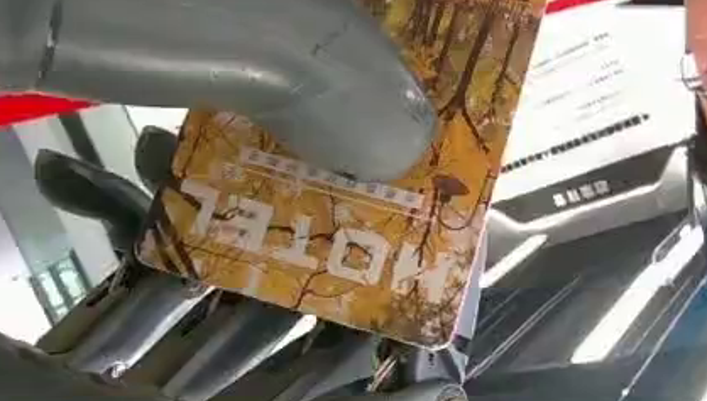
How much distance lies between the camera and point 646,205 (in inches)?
203.19

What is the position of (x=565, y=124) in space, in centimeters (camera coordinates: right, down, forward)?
(169.8, -60.6, 575.1)

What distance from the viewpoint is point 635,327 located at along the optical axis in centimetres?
380.3

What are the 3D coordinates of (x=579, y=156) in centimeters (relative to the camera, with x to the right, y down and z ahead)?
(178.8, -34.7, 567.5)

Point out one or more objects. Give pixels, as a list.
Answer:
- card (339, 200)

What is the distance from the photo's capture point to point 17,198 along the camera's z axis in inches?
163.30

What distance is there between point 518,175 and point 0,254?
3.668 metres

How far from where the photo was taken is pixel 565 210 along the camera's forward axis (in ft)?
18.540

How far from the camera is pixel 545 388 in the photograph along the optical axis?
3.586 meters

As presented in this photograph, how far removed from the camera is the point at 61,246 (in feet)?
13.667

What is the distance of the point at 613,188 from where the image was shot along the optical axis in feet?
18.299

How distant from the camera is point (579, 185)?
221.02 inches
